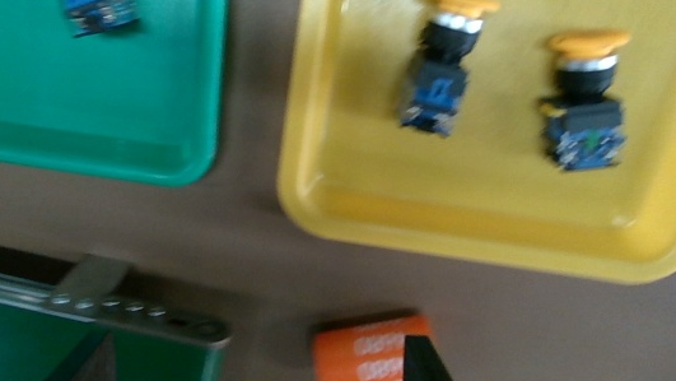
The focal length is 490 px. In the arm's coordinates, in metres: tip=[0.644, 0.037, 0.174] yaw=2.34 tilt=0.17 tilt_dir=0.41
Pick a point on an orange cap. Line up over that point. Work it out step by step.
Orange cap: pixel (359, 359)
Where the gripper would land: (290, 198)
Offset right in the image ≈ 0.045 m
Offset up in the image ≈ -0.115 m
Image right, in the arm's axes = (cos(yaw), sin(yaw)) = (cos(2.34), sin(2.34)) = (-0.696, 0.718)
Image up, in the arm's axes = (-sin(yaw), cos(yaw)) = (-0.718, -0.696)
Move = offset right × image right + offset up × image up = 0.045 × (-0.696, 0.718) + (-0.115) × (-0.718, -0.696) = (0.051, 0.112) m
Target = tip + move = (0.644, 0.037) + (0.051, 0.112) = (0.695, 0.149) m
Distance to move = √(0.051² + 0.112²) = 0.123 m
Already lined up (within 0.02 m)? 0.123 ≥ 0.02, so no
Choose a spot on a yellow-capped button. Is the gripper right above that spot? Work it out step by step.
Yellow-capped button: pixel (593, 43)
Where the gripper would land: (290, 198)
Offset right in the image ≈ 0.174 m
Offset up in the image ≈ 0.092 m
Image right, in the arm's axes = (cos(yaw), sin(yaw)) = (cos(2.34), sin(2.34)) = (-0.696, 0.718)
Image up, in the arm's axes = (-sin(yaw), cos(yaw)) = (-0.718, -0.696)
Move = offset right × image right + offset up × image up = 0.174 × (-0.696, 0.718) + 0.092 × (-0.718, -0.696) = (-0.187, 0.061) m
Target = tip + move = (0.644, 0.037) + (-0.187, 0.061) = (0.457, 0.098) m
Distance to move = √((-0.187)² + 0.061²) = 0.197 m
Lined up (within 0.02 m)? 0.197 ≥ 0.02, so no
